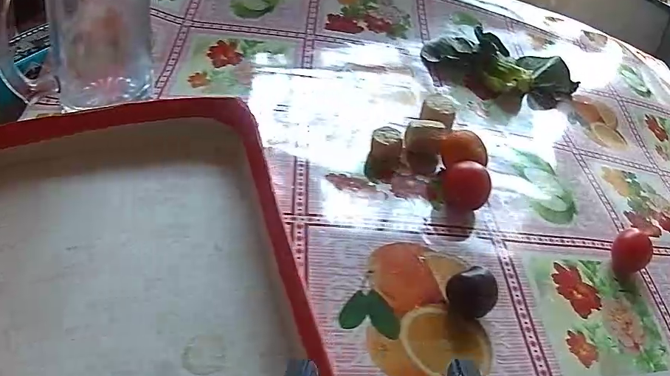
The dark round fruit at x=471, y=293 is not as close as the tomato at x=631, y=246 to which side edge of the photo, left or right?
right
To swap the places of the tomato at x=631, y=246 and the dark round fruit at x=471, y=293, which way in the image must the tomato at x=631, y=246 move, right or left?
left
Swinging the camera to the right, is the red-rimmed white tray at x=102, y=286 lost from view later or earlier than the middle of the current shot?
earlier
